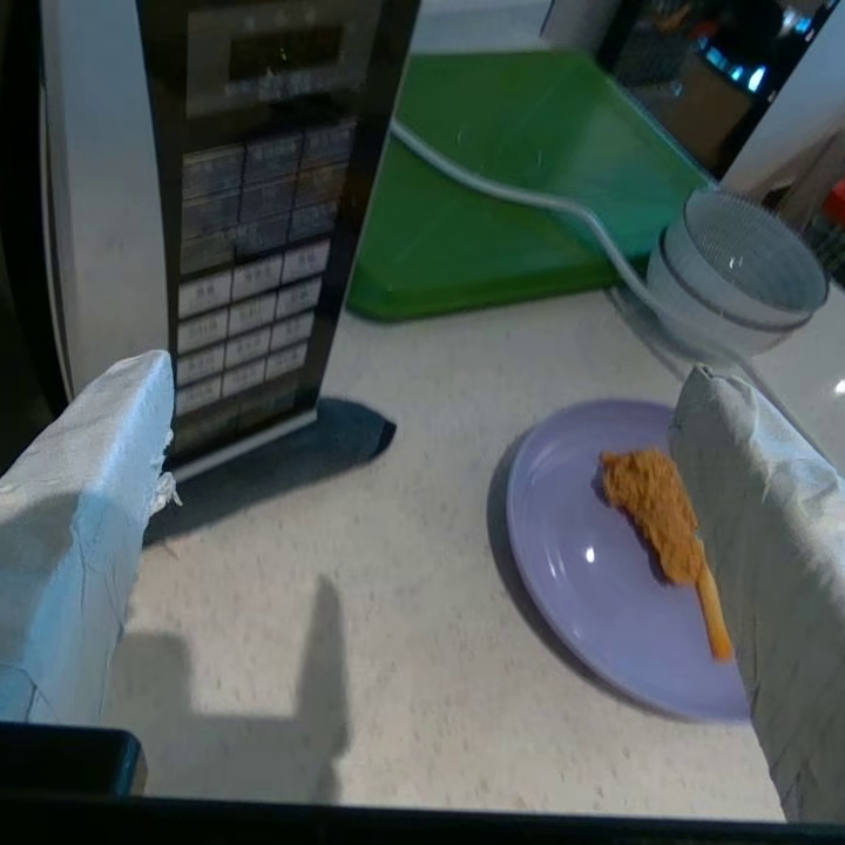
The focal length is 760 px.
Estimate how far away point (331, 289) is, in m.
0.320
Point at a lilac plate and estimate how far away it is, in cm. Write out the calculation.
Location: (627, 620)
Endpoints: (572, 406), (650, 705)
Span in pixels = √((650 − 572)² + (705 − 406)²) = 309 px
True span ≈ 17.4 cm
Distance from the camera = focal length × true span / span in pixels = 760 × 17.4 / 309 = 42.8 cm
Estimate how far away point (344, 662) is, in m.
0.358
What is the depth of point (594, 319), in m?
0.553
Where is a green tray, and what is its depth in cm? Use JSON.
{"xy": [522, 115], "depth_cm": 66.4}
